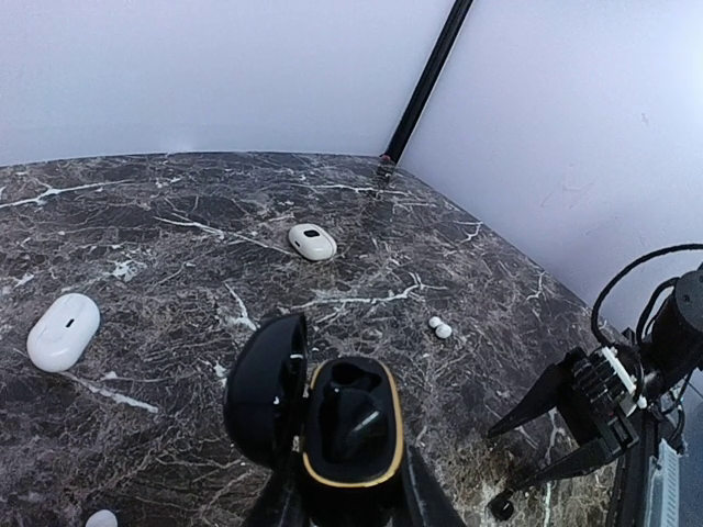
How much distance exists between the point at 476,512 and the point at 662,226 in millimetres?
705

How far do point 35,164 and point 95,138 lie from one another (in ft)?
0.323

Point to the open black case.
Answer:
(352, 422)

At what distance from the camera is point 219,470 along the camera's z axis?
19.4 centimetres

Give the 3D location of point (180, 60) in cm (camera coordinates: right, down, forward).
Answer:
(-23.1, -29.2, 45.0)

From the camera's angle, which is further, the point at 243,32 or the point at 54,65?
the point at 243,32

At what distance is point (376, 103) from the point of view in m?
0.812

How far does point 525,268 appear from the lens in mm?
659

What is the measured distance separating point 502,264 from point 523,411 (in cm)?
40.6

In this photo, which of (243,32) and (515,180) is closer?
(243,32)

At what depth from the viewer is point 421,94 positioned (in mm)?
874

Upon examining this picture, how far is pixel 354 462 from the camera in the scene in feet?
0.225

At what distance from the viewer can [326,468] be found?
0.221 feet

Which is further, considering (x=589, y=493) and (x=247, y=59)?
(x=247, y=59)

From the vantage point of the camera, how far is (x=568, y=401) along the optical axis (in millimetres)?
265

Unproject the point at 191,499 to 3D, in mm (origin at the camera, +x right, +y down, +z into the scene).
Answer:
(-85, 132, 173)

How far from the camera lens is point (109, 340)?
0.233m

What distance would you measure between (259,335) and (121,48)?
0.495m
